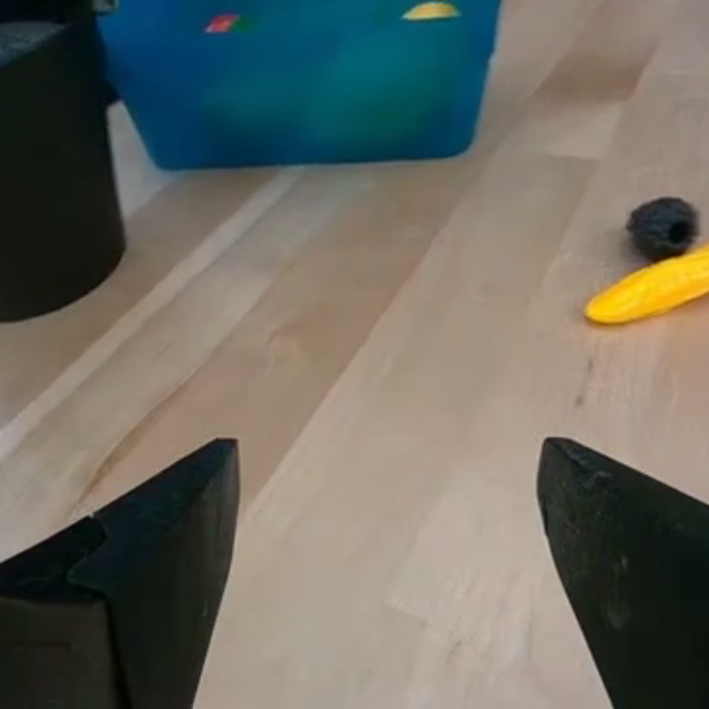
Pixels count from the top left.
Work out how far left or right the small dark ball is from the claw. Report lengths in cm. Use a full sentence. The left-right offset of the small dark ball with respect to the end effector is 11.5 centimetres right.
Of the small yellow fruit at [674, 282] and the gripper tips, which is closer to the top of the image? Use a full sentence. The small yellow fruit at [674, 282] is nearer the top of the image than the gripper tips.
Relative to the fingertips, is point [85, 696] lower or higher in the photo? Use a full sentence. Point [85, 696] is lower in the photo.
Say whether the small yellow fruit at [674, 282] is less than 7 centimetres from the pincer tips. No.
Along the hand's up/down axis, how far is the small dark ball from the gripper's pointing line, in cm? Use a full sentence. From the hand camera's perspective, the small dark ball is offset from the gripper centerline by 2.6 centimetres up.
